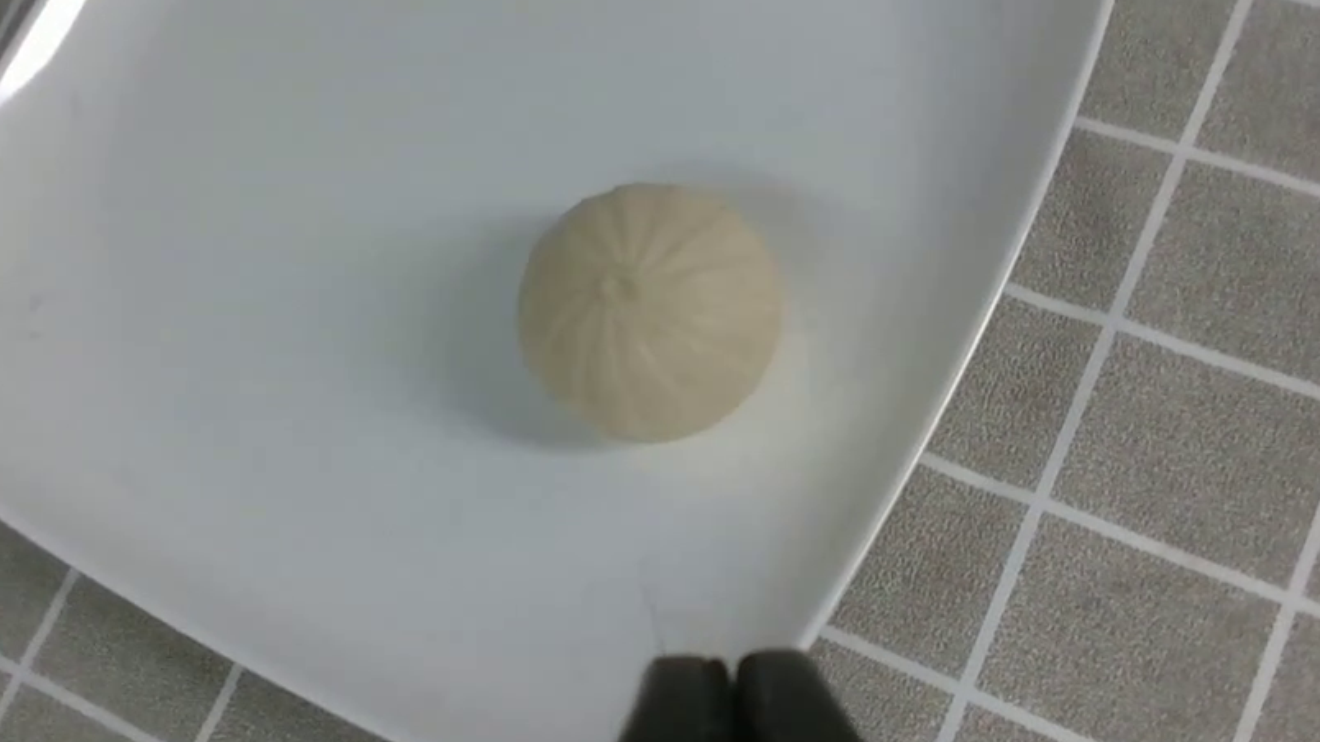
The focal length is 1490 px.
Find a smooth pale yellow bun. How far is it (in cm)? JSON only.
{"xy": [652, 274], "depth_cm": 28.1}
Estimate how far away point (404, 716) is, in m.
0.302
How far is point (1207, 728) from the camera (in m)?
0.275
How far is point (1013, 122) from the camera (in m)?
0.302
